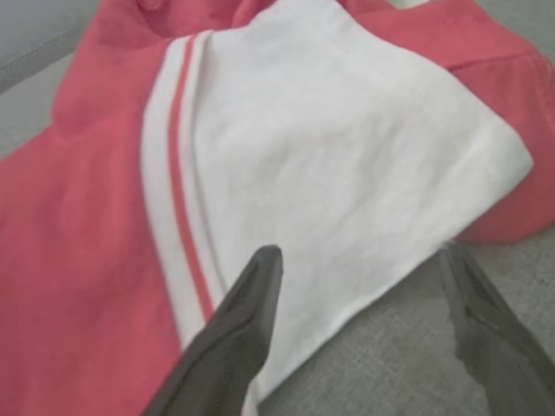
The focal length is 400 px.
Is point (127, 115) or is point (441, 415) the farther one from the camera?
point (127, 115)
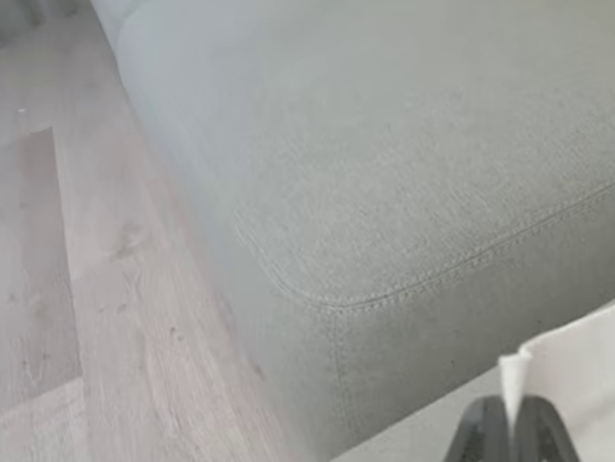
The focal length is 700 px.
Is point (242, 404) or is point (432, 129) the farther one from the camera?
point (242, 404)
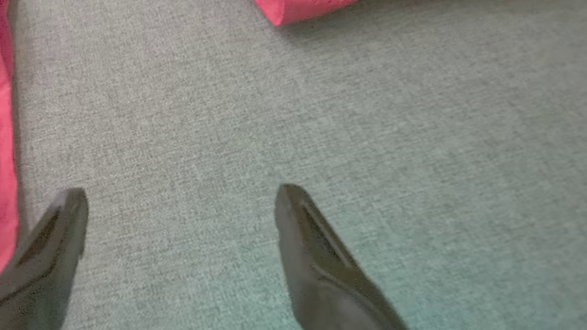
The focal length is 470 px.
Is point (19, 1) or is point (406, 150) the farther one from the camera?
point (19, 1)
